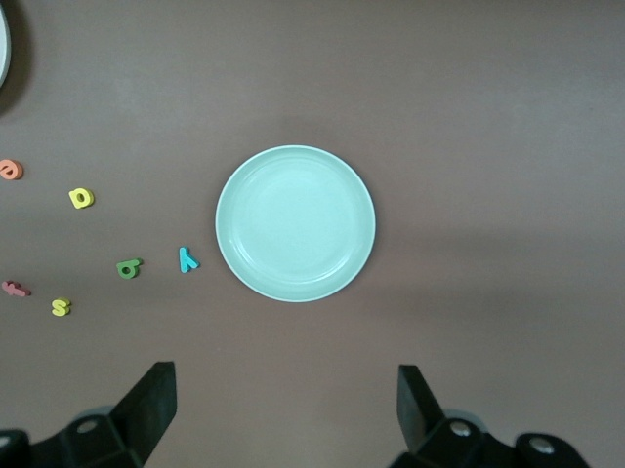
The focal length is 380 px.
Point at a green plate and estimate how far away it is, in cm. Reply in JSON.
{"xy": [294, 222], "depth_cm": 48.9}
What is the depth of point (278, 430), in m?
0.564
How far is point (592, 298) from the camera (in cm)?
50.3
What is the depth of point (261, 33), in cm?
44.7
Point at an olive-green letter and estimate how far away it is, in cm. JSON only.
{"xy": [129, 268], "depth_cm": 51.6}
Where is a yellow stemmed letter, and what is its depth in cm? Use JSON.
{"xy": [82, 199], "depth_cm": 49.8}
